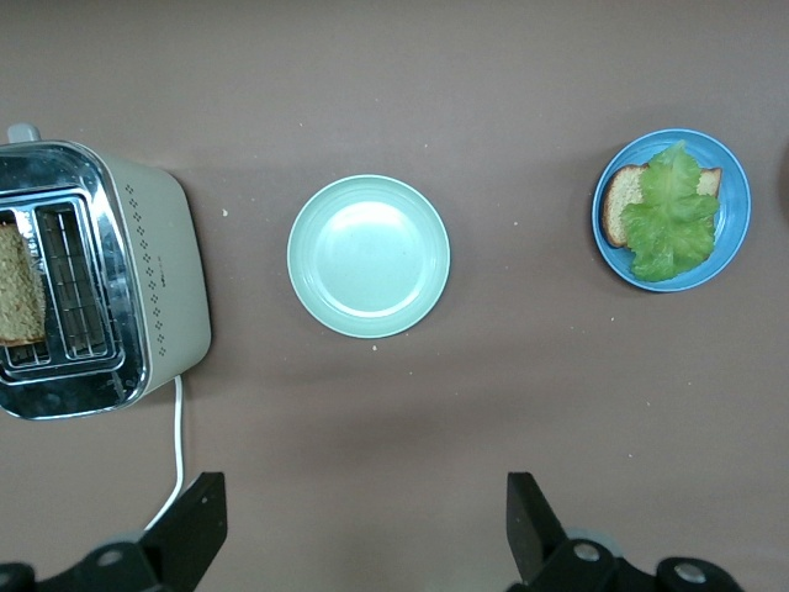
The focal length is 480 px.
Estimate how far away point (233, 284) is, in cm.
61.2
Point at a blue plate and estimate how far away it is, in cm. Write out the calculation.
Pixel: (732, 216)
Opposite edges: (671, 130), (671, 291)
Apparent size = 291 - 130 = 161 px
Real size ≈ 20.1 cm
Depth = focal length × real size / apparent size = 480 × 20.1 / 161 = 59.9 cm
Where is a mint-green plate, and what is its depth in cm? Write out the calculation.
Pixel: (367, 246)
Opposite edges: (287, 256), (449, 256)
Apparent size = 449 - 287 = 162 px
Real size ≈ 19.9 cm
Depth = focal length × real size / apparent size = 480 × 19.9 / 162 = 59.0 cm
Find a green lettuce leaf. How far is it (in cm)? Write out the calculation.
Pixel: (670, 228)
Opposite edges: (643, 173), (690, 267)
Apparent size = √((690 - 643)² + (267 - 173)²) = 105 px
Real size ≈ 13.4 cm
Depth = focal length × real size / apparent size = 480 × 13.4 / 105 = 61.3 cm
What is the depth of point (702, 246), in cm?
58.6
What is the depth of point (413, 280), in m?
0.607
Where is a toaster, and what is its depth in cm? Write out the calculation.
Pixel: (102, 221)
Opposite edges: (105, 153), (105, 411)
Apparent size = 411 - 153 = 258 px
Real size ≈ 23.8 cm
Depth = focal length × real size / apparent size = 480 × 23.8 / 258 = 44.3 cm
